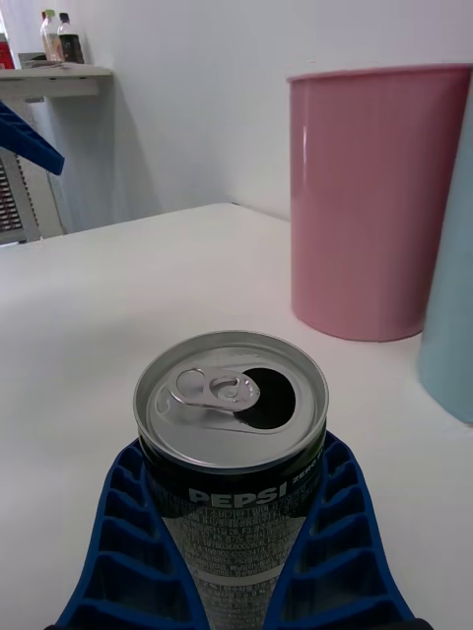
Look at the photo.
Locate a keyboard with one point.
Not visible

